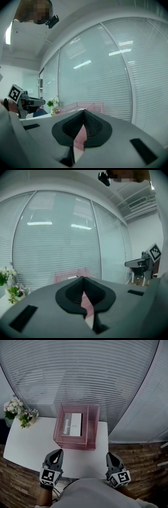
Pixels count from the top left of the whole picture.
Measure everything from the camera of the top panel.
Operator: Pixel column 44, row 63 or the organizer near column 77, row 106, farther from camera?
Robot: Pixel column 44, row 63 is the farther one.
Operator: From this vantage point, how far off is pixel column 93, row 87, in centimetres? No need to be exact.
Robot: Roughly 56cm from the viewpoint.
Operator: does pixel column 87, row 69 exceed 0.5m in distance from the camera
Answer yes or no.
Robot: yes
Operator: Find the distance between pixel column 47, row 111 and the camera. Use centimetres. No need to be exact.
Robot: Depth: 121cm.
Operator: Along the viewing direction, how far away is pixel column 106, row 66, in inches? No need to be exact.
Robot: About 20in from the camera.
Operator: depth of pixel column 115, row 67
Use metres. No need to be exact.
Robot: Looks like 0.45m.
